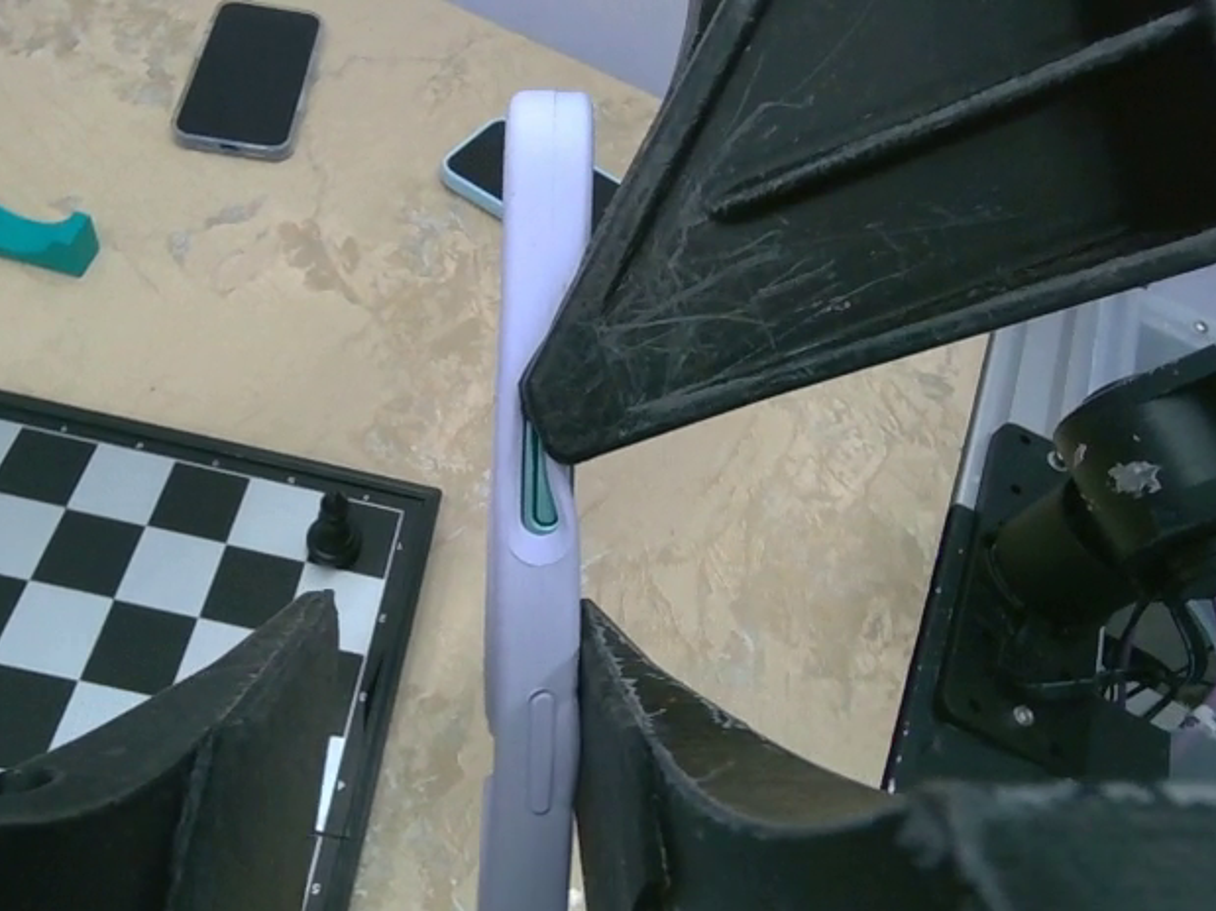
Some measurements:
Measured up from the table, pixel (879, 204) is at thirty-one centimetres.
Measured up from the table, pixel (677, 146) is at thirty centimetres.
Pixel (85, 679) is two centimetres above the table.
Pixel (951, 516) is zero centimetres above the table.
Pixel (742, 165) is thirty centimetres above the table.
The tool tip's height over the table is twenty-three centimetres.
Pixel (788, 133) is thirty-one centimetres above the table.
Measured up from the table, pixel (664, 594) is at zero centimetres.
